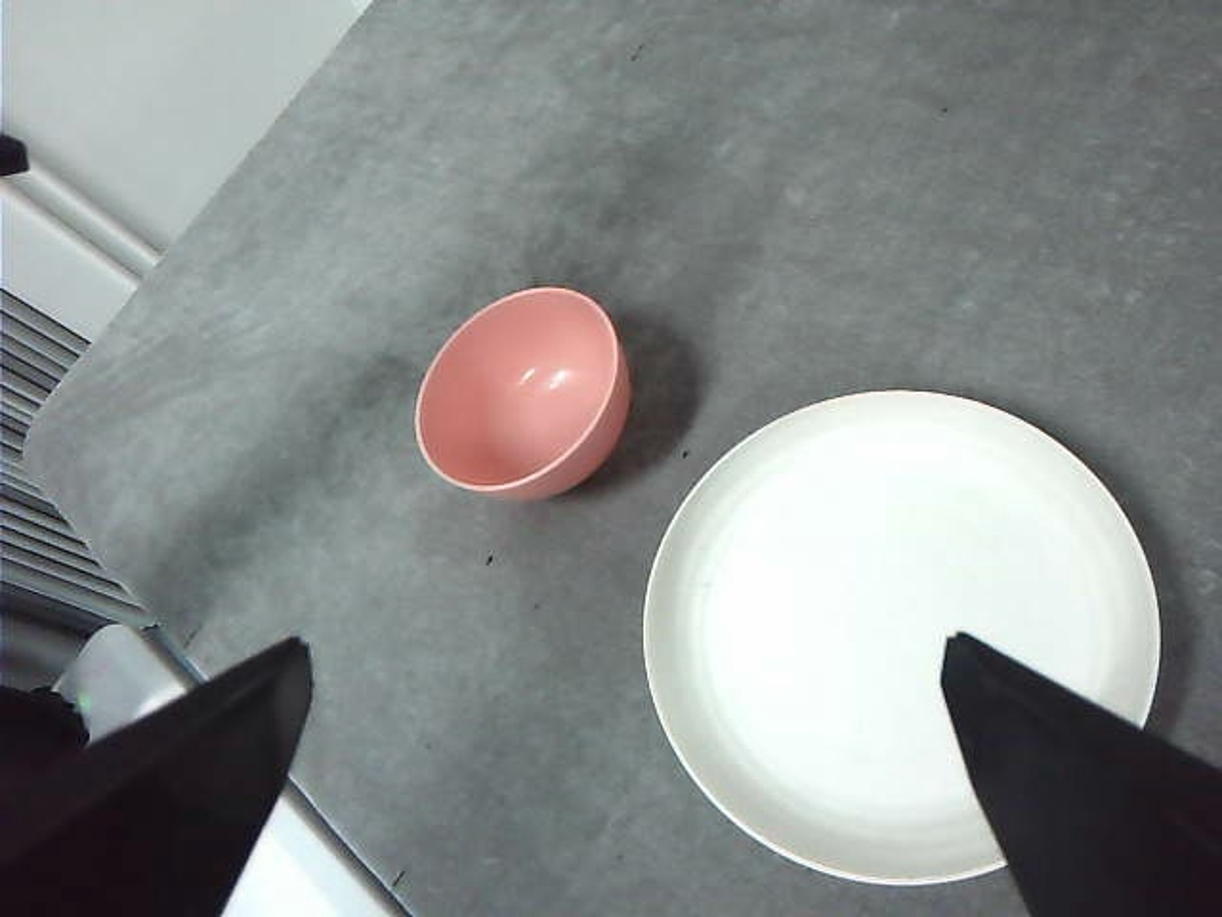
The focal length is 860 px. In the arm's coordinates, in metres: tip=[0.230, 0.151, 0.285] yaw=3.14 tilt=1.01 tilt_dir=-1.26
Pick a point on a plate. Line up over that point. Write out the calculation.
Plate: at (902, 633)
Where the gripper would land: (921, 872)
Gap right in the image ≈ 0.007 m (measured parallel to the ground, though from here the point appears left of the landing spot)
Gap up in the image ≈ 0.092 m
Image right, in the arm's axes = (cos(yaw), sin(yaw)) = (cos(3.14), sin(3.14)) = (-1.000, 0.002)
Image up, in the arm's axes = (-sin(yaw), cos(yaw)) = (-0.002, -1.000)
Move = gap right × image right + gap up × image up = 0.007 × (-1.000, 0.002) + 0.092 × (-0.002, -1.000) = (-0.007, -0.092) m
New position = tip + move = (0.230, 0.151) + (-0.007, -0.092) = (0.223, 0.059) m
Length of the move = √((-0.007)² + (-0.092)²) = 0.092 m
Lined up before moving (within 0.02 m)? 0.092 ≥ 0.02, so no
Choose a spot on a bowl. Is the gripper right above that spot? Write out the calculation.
Bowl: at (526, 392)
Where the gripper would land: (921, 872)
Gap right in the image ≈ -0.172 m
Gap up in the image ≈ 0.256 m
Image right, in the arm's axes = (cos(yaw), sin(yaw)) = (cos(3.14), sin(3.14)) = (-1.000, 0.002)
Image up, in the arm's axes = (-sin(yaw), cos(yaw)) = (-0.002, -1.000)
Move = gap right × image right + gap up × image up = -0.172 × (-1.000, 0.002) + 0.256 × (-0.002, -1.000) = (0.171, -0.256) m
New position = tip + move = (0.230, 0.151) + (0.171, -0.256) = (0.401, -0.105) m
Length of the move = √(0.171² + (-0.256)²) = 0.308 m
Lined up (within 0.02 m)? 0.308 ≥ 0.02, so no
